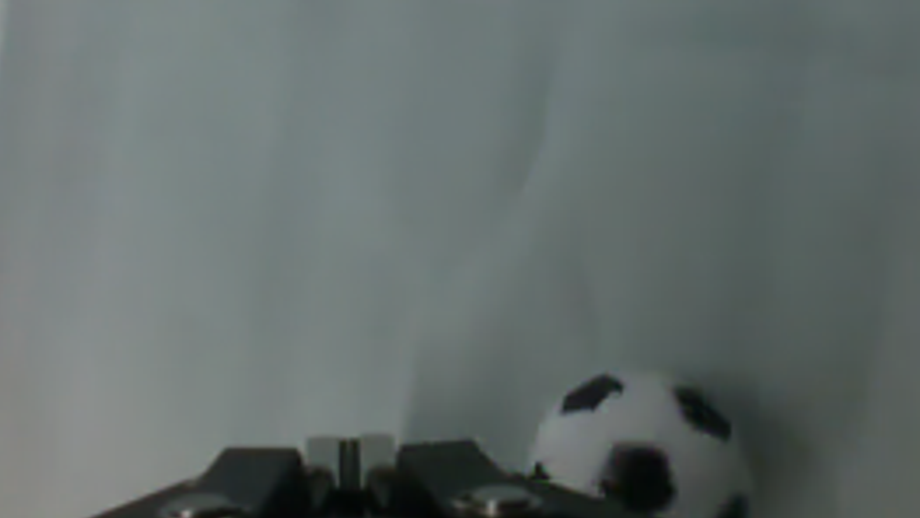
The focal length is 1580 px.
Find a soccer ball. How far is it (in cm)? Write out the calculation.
Position in the image: (634, 446)
Edges: (552, 411), (751, 478)
Apparent span = sqrt((751 - 552)**2 + (478 - 411)**2) = 210 px
Physical span ~ 3.4 cm
Distance = focal length * physical span / apparent span = 1580 * 3.4 / 210 = 25.6 cm
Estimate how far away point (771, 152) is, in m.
0.27
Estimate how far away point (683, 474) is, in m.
0.25
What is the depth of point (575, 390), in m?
0.27
